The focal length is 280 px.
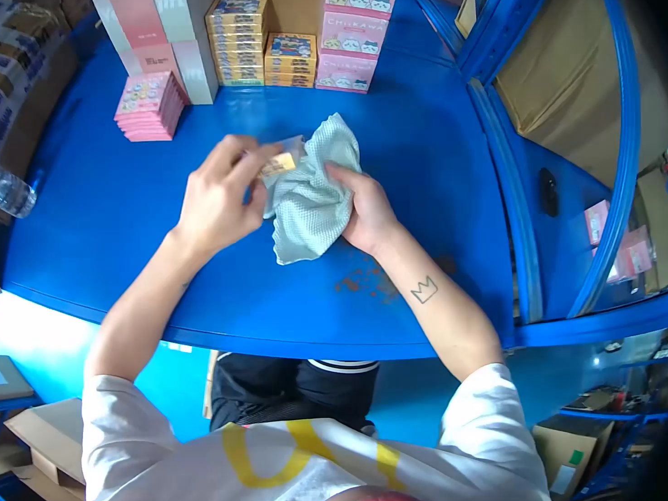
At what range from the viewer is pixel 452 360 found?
313 mm

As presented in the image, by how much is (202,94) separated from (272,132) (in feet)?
0.43

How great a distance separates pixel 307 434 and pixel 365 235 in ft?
0.94

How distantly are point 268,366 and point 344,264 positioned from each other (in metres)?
0.27

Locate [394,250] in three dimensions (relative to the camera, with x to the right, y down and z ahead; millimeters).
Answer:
(70, 0, 322)

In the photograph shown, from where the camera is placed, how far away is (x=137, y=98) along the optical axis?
0.27 metres

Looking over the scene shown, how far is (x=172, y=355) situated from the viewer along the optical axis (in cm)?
110.7

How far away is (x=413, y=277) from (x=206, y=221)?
235mm

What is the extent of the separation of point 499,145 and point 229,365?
0.69 m

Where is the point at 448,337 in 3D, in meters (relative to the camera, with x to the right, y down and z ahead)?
(0.142, 0.104, 0.308)

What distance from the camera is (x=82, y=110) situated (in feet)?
1.00

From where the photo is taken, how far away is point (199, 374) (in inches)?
39.96

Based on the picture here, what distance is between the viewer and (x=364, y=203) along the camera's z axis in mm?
307

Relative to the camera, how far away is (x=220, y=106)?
39.0cm

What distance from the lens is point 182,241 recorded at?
250 mm

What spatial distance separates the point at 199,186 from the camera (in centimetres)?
23.2

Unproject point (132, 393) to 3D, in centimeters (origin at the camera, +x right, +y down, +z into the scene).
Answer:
(-21.3, 16.7, 22.0)
